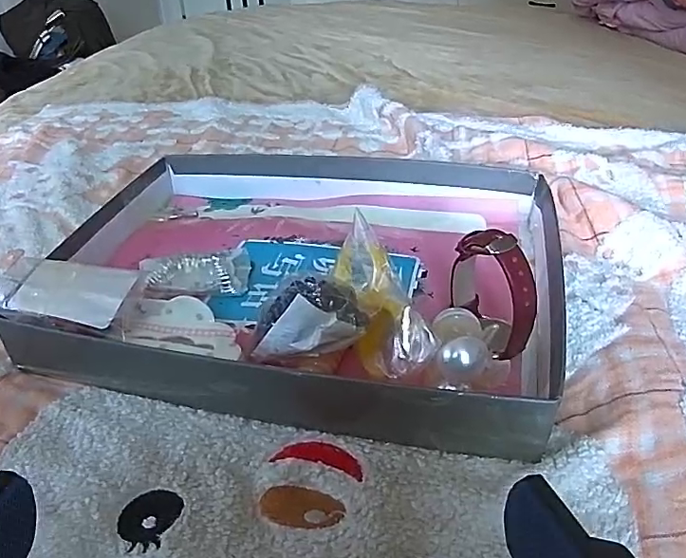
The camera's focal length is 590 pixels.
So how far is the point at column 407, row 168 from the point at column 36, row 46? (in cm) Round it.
222 cm

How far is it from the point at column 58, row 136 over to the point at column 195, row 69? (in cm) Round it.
35 cm

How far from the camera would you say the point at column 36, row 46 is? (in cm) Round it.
201 cm

